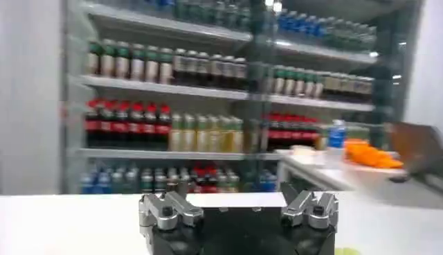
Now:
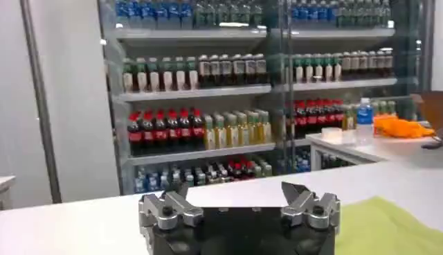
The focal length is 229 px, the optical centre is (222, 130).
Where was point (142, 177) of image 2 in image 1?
[93, 171]
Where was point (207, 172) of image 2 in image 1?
[167, 174]
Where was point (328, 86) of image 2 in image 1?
[306, 102]
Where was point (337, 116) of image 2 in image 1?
[311, 134]
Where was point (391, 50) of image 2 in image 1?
[371, 77]
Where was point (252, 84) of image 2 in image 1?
[228, 88]
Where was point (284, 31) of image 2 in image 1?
[269, 39]
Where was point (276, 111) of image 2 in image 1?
[250, 120]
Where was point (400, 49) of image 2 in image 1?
[379, 78]
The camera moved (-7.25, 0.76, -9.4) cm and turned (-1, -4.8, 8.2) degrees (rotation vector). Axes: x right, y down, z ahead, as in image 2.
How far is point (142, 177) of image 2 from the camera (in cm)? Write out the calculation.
In image 1: (93, 171)
Lens distortion: small
Without the rotation = (93, 171) rotated by (1, 4.8, -8.2) degrees = (124, 181)
Parallax in x = 124 - 142 = -18 px
Pixels from centre = 124 - 222 = -98 px
Depth = (focal length * move right - pixels from centre * move ahead) / parallax = (229 * (-7.25) - (-98) * (-9.4)) / (-18) = (-1660.25 - 921.2) / (-18) = -2581.45 / (-18) = 143.4 cm
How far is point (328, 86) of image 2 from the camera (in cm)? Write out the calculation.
In image 1: (306, 102)
Lens distortion: small
Without the rotation = (306, 102) rotated by (1, 4.8, -8.2) degrees = (323, 83)
Parallax in x = 323 - 328 = -5 px, too small to triangulate
Depth by eye ~ 151.6 cm
